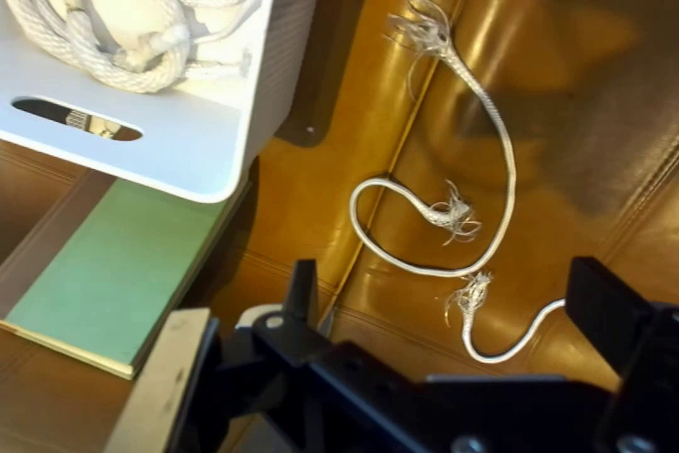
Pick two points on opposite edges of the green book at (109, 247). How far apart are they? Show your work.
Physical span ≈ 14.1 cm
Edges: (49, 211), (184, 293)
Span in pixels = √((184 − 49)² + (293 − 211)²) = 158 px
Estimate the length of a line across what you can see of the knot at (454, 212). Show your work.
Physical span ≈ 3.6 cm
Edges: (436, 225), (467, 204)
Span in pixels = √((467 − 436)² + (225 − 204)²) = 37 px
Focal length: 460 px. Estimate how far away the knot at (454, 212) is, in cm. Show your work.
Depth = focal length × physical span / span in pixels = 460 × 3.6 / 37 = 44.8 cm
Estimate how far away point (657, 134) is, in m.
0.38
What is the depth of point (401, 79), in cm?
39.6
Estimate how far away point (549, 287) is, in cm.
45.6
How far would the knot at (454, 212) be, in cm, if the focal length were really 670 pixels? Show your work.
Depth = focal length × physical span / span in pixels = 670 × 3.6 / 37 = 65.2 cm
